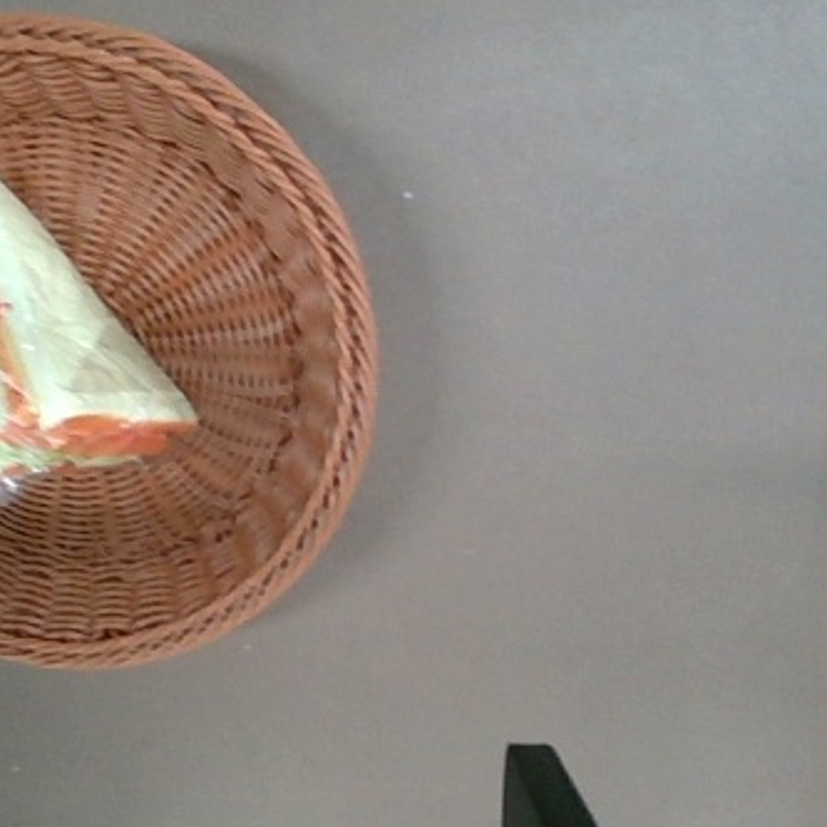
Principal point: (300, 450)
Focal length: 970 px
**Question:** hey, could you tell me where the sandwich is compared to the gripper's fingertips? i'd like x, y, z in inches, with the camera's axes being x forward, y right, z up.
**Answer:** (8.7, -3.5, 3.8)

